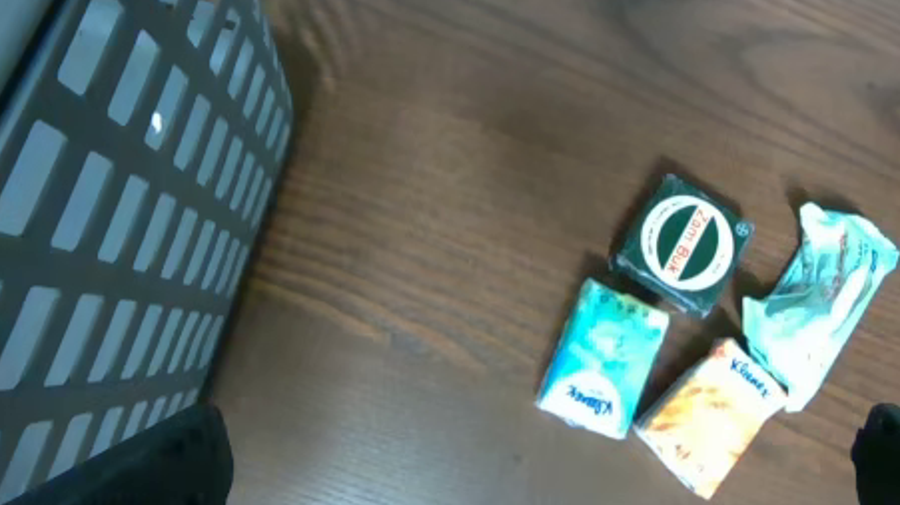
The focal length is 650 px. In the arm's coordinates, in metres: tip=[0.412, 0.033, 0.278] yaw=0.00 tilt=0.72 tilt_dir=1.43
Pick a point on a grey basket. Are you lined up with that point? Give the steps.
Grey basket: at (96, 102)
Spot straight below the gripper: (471, 400)
Gap right in the image ~ -0.104 m
Gap up in the image ~ 0.076 m
Image right, in the arm's axes = (cos(yaw), sin(yaw)) = (cos(0.00), sin(0.00)) = (1.000, 0.000)
Image up, in the arm's axes = (-sin(yaw), cos(yaw)) = (0.000, 1.000)
Move = gap right * image right + gap up * image up = -0.104 * (1.000, 0.000) + 0.076 * (0.000, 1.000) = (-0.104, 0.076) m
Goal = tip + move = (0.412, 0.033) + (-0.104, 0.076) = (0.308, 0.109) m
Length of the move = sqrt((-0.104)**2 + 0.076**2) = 0.129 m
Lined up (within 0.02 m)? 0.129 >= 0.02, so no
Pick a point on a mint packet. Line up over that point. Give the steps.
Mint packet: at (615, 330)
Spot straight below the gripper: (471, 400)
Gap right in the image ~ 0.076 m
Gap up in the image ~ 0.039 m
Image right, in the arm's axes = (cos(yaw), sin(yaw)) = (cos(0.00), sin(0.00)) = (1.000, 0.000)
Image up, in the arm's axes = (-sin(yaw), cos(yaw)) = (0.000, 1.000)
Move = gap right * image right + gap up * image up = 0.076 * (1.000, 0.000) + 0.039 * (0.000, 1.000) = (0.076, 0.039) m
Goal = tip + move = (0.412, 0.033) + (0.076, 0.039) = (0.488, 0.072) m
Length of the move = sqrt(0.076**2 + 0.039**2) = 0.085 m
Already lined up (within 0.02 m)? 0.085 >= 0.02, so no
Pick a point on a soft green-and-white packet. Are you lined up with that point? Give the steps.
Soft green-and-white packet: at (797, 324)
Spot straight below the gripper: (471, 400)
Gap right in the image ~ 0.179 m
Gap up in the image ~ 0.043 m
Image right, in the arm's axes = (cos(yaw), sin(yaw)) = (cos(0.00), sin(0.00)) = (1.000, 0.000)
Image up, in the arm's axes = (-sin(yaw), cos(yaw)) = (0.000, 1.000)
Move = gap right * image right + gap up * image up = 0.179 * (1.000, 0.000) + 0.043 * (0.000, 1.000) = (0.179, 0.043) m
Goal = tip + move = (0.412, 0.033) + (0.179, 0.043) = (0.591, 0.076) m
Length of the move = sqrt(0.179**2 + 0.043**2) = 0.184 m
Lined up (within 0.02 m)? 0.184 >= 0.02, so no
